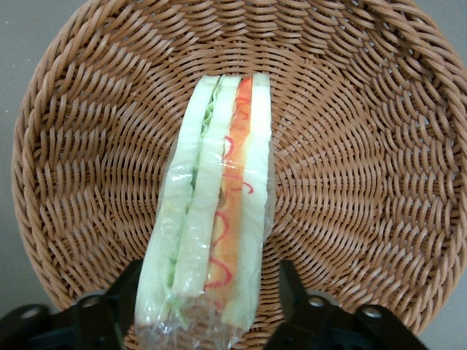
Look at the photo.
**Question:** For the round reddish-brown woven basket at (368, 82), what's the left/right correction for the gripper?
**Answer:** 10.5 centimetres to the right

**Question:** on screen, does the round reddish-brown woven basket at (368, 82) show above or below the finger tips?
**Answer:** above

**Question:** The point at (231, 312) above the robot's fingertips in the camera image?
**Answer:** no

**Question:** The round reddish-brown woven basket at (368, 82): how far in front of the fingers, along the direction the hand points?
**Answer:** 5.1 centimetres

